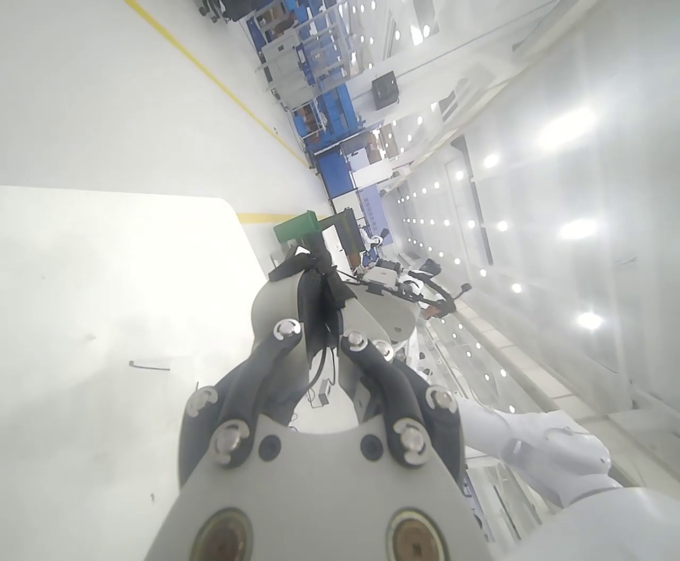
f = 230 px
Q1. Tell me the distance from the camera to the surface at 187,344. [m]
A1. 0.41 metres.

Q2. What is the distance between the camera and the surface at 178,129 (m)?
A2. 1.70 metres.

Q3. Tell me how far into the scene the surface at 212,212 sits, measured from the camera. [m]
A3. 0.59 metres.

Q4. Is the surface at 540,16 nearer than 2 metres to the camera or not?
A4. No.

Q5. What depth would a depth sensor at the camera report for the surface at 76,175 (m)?
A5. 0.97 metres.

Q6. How far into the scene is the surface at 258,160, counting from the camera (m)?
A6. 2.99 metres.

